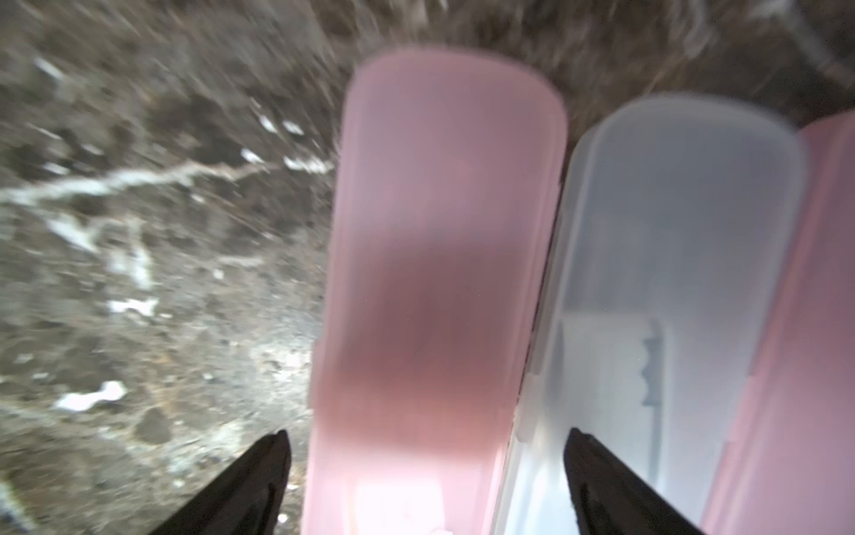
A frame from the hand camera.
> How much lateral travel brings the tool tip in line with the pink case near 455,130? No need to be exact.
1 cm to the right
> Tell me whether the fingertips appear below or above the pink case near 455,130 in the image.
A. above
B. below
B. below
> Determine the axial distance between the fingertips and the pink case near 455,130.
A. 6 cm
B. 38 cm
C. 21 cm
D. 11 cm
A. 6 cm
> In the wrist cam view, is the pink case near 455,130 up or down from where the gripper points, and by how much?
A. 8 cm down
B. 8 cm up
B. 8 cm up
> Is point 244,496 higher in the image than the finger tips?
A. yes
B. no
B. no
